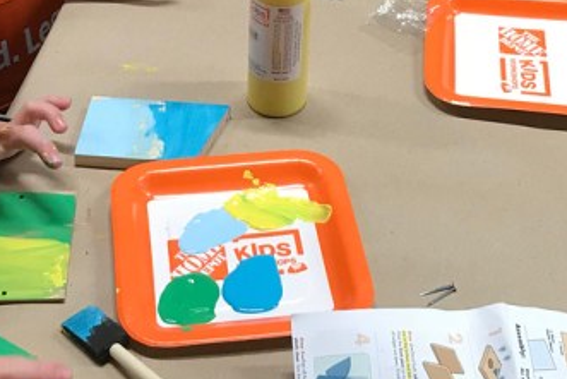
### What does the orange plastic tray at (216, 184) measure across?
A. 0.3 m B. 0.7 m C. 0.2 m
C

